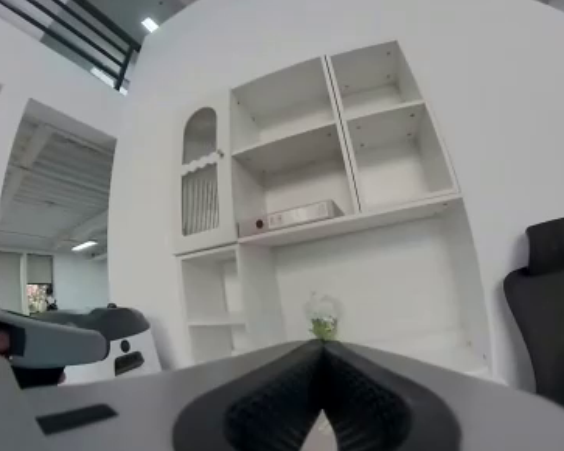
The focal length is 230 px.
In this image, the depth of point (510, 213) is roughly 24.1 inches.
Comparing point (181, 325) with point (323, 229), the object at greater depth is point (181, 325).
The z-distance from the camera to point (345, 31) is 40.2 inches.
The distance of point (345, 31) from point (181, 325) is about 69.7 inches.
